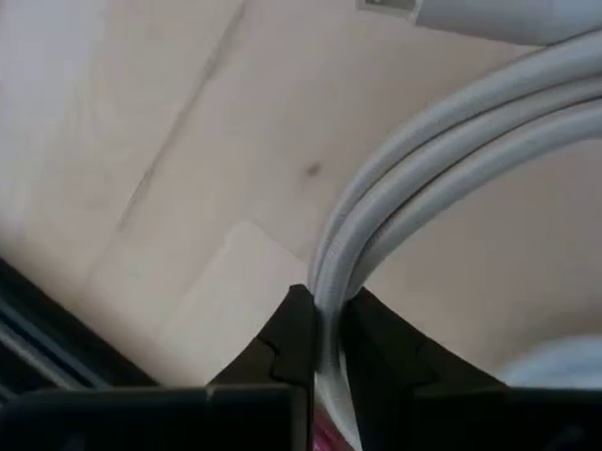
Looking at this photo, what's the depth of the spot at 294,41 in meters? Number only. 0.15
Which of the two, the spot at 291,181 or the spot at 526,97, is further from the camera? spot at 291,181
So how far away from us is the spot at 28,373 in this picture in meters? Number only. 0.21
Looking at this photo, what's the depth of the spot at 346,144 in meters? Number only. 0.15
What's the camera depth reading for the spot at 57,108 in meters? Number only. 0.17
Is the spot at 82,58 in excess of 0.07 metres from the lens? yep
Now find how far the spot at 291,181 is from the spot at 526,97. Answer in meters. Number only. 0.10
